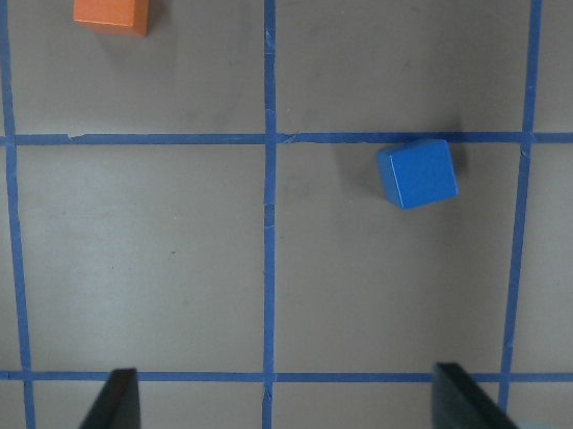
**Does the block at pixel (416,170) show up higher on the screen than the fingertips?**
yes

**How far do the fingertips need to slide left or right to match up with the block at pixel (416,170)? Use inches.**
5.0 to the right

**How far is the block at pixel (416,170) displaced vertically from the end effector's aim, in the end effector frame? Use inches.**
2.4 up

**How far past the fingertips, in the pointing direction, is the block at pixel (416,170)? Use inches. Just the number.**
9.9

